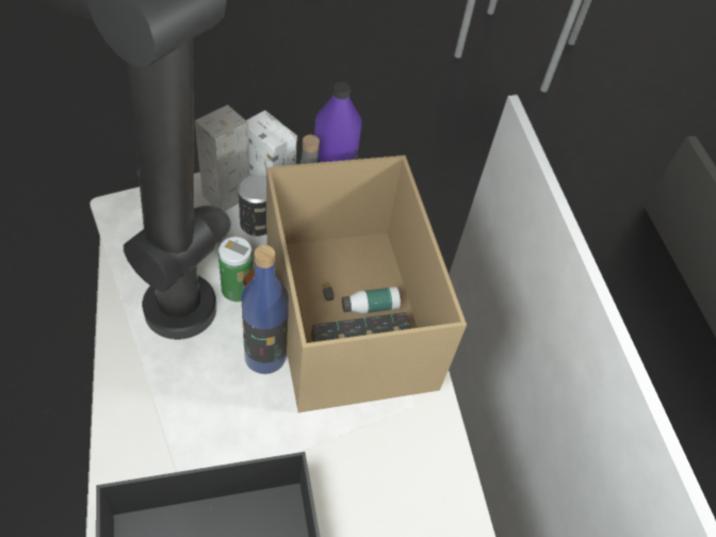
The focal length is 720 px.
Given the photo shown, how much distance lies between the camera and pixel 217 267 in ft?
4.633

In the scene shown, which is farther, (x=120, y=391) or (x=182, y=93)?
(x=120, y=391)

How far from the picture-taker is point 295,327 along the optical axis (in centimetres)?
112.6

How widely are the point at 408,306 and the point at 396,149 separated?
128.2 centimetres

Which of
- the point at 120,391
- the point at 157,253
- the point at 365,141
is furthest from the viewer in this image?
the point at 365,141

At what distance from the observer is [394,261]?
146.2 cm

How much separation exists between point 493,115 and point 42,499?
6.551 ft

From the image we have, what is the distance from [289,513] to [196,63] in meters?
2.069

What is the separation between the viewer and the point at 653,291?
229.5cm

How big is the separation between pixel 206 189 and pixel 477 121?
149.9 centimetres

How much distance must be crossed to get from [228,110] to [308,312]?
0.420 m

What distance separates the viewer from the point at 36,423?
1.830 metres

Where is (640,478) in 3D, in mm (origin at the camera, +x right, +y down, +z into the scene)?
(436, 324, 1100)

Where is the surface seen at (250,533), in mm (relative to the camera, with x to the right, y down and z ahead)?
(-166, 410, 1111)

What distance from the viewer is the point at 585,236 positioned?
7.915ft

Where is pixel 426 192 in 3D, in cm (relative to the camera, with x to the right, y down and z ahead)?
(23.7, -26.2, 246.3)

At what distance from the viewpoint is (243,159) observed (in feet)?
4.698

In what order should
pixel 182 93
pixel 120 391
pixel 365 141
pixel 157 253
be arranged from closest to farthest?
pixel 182 93
pixel 157 253
pixel 120 391
pixel 365 141

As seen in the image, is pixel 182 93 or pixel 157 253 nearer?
pixel 182 93

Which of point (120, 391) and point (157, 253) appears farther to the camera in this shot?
point (120, 391)

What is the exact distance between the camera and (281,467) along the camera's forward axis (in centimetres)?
109.5

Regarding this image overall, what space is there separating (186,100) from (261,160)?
535mm

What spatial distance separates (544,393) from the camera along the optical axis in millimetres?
1416
